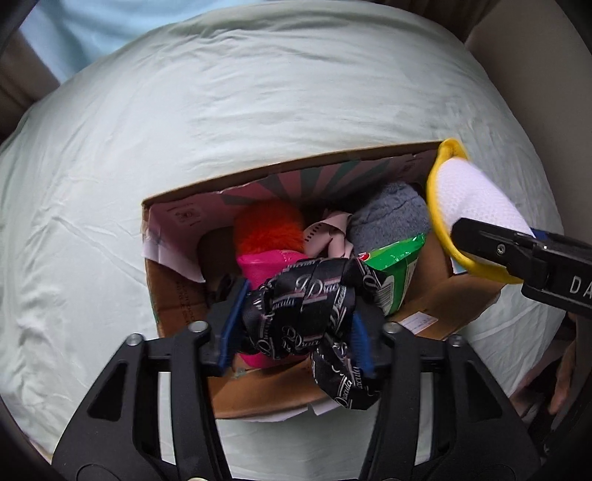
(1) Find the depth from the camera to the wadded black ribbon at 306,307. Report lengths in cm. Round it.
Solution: 8 centimeters
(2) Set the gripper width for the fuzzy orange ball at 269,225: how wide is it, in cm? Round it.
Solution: 6 centimeters
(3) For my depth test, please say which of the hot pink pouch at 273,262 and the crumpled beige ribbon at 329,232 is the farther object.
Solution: The crumpled beige ribbon
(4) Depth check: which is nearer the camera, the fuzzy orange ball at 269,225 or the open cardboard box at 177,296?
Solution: The open cardboard box
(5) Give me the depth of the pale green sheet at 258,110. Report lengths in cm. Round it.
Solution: 28 centimeters
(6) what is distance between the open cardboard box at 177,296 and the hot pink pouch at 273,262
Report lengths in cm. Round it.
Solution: 8 centimeters
